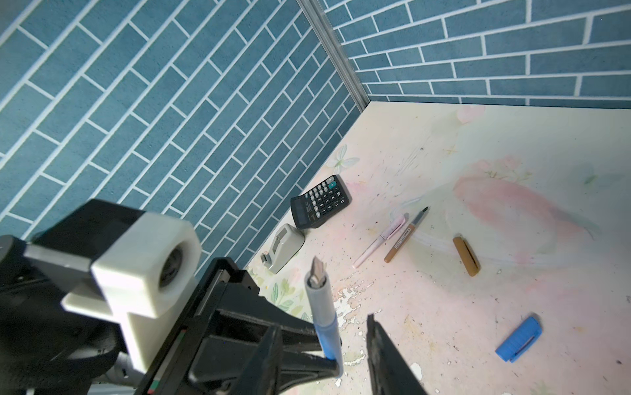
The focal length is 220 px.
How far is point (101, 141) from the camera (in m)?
0.451
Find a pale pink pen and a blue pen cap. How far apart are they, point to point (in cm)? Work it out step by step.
Pale pink pen: pixel (397, 224), depth ≈ 42.9 cm
Blue pen cap: pixel (526, 333), depth ≈ 25.9 cm
Difference across the image ≈ 14.1 cm
Depth difference = 42.9 − 25.9 = 17.0 cm
Straight-line distance = √(difference across the image² + depth difference²) = √(14.1² + 17.0²) = 22.1 cm
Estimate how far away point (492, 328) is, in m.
0.286
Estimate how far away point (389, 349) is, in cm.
7.4
